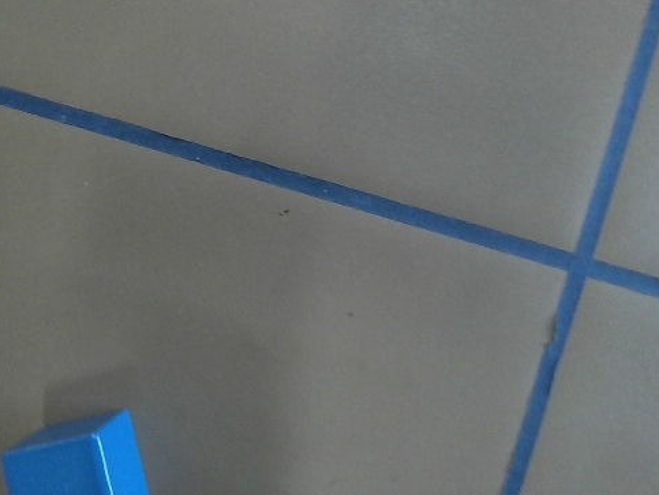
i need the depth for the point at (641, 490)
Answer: around 34.2 cm
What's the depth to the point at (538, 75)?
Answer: around 34.3 cm
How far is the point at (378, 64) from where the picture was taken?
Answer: around 34.3 cm
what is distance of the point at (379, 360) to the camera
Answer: around 34.2 cm
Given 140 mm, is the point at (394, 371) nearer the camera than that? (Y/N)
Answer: N
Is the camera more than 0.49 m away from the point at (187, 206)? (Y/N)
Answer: N
